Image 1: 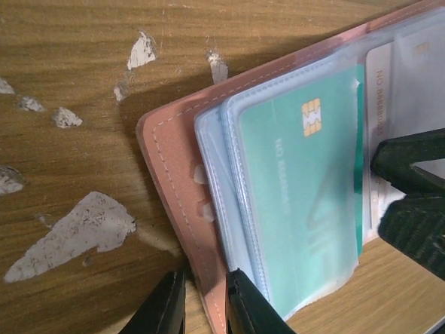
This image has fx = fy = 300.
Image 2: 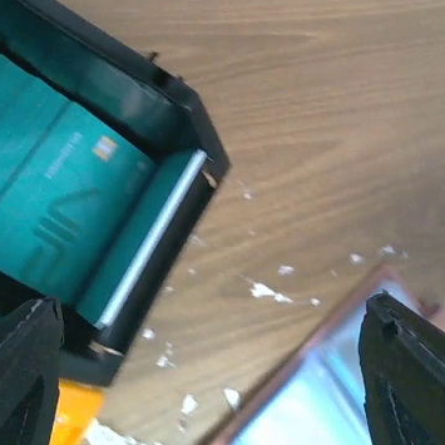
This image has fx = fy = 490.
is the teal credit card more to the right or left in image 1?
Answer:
Right.
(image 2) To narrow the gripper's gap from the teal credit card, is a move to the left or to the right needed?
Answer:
Left.
